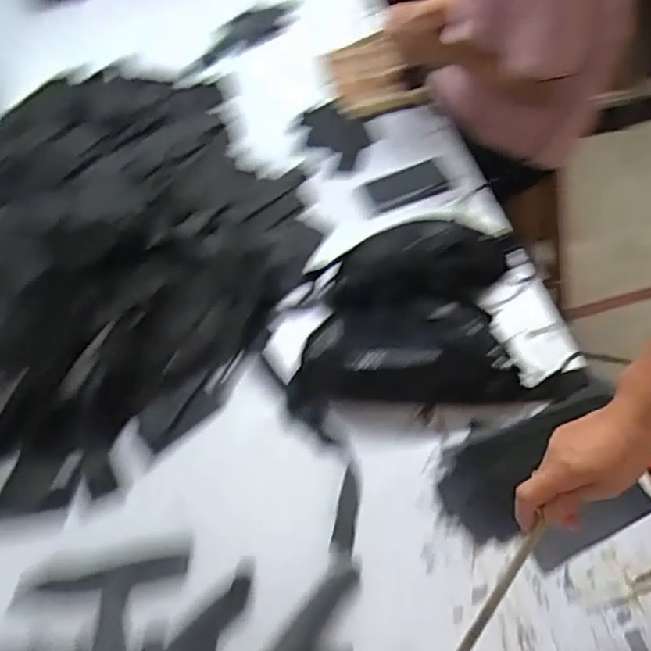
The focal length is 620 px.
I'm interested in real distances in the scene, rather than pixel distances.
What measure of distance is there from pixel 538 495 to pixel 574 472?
0.036 metres

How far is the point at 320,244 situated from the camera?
1011mm

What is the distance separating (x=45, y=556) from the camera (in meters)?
0.768

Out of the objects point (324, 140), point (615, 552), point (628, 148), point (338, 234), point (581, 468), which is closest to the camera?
point (581, 468)

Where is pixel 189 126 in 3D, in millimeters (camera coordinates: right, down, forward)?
(-263, -389, 1207)

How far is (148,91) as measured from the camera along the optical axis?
4.416 feet

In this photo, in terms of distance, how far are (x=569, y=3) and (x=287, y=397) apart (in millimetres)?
808

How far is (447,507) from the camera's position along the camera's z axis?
0.704 meters

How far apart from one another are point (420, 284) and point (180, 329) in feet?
1.112

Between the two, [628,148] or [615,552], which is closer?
[615,552]

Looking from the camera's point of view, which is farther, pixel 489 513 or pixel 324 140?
pixel 324 140

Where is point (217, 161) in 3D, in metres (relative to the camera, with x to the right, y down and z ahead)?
(-0.201, -0.311, 1.168)

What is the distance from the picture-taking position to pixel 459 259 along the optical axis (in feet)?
2.913

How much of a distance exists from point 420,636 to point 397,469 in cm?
17.2

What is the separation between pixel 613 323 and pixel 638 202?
0.598 m

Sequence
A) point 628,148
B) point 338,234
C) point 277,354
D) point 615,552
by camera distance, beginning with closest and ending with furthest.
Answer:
point 615,552, point 277,354, point 338,234, point 628,148

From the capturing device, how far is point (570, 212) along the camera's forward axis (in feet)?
6.315

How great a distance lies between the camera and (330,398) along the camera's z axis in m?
0.796

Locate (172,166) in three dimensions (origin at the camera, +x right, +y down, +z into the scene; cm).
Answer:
(-27.1, -28.6, 111.9)

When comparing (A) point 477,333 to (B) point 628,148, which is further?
(B) point 628,148

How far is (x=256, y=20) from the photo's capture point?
1524mm

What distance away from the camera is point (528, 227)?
1838 millimetres

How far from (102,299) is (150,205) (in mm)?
199
